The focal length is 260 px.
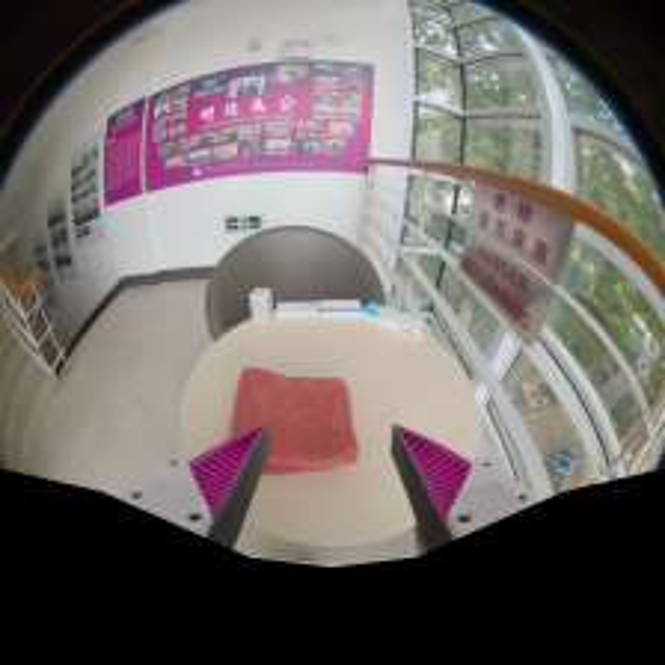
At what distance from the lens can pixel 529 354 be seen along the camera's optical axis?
0.441 metres

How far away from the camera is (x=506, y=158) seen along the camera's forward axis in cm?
136.8

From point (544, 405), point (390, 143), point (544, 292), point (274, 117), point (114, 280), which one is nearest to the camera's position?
point (544, 292)

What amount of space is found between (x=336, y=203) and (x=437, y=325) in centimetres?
162.1

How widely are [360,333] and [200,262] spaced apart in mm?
2400

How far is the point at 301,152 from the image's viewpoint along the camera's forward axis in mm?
1820

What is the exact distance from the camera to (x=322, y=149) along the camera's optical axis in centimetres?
181.7

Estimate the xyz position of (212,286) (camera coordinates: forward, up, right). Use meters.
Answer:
(1.037, 0.196, -0.525)

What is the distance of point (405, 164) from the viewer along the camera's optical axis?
43.00 inches

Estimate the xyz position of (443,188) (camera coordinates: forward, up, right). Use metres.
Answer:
(2.133, 1.426, 1.106)

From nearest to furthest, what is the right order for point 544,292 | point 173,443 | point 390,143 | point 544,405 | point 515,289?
1. point 544,292
2. point 515,289
3. point 173,443
4. point 544,405
5. point 390,143

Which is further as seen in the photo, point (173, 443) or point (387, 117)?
point (387, 117)

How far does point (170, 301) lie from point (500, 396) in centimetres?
255.2

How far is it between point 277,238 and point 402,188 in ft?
4.939

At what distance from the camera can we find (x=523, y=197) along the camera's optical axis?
408mm

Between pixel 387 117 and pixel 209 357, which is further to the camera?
pixel 387 117

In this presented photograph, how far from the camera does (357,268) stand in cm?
121.5

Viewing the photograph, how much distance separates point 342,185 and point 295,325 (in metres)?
1.906

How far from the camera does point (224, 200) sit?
2026mm

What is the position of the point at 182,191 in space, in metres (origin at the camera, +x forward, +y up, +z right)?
(1.891, 1.334, -1.432)

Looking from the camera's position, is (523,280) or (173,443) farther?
(173,443)

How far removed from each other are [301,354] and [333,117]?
2.134 meters

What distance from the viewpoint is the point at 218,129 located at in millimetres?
1554
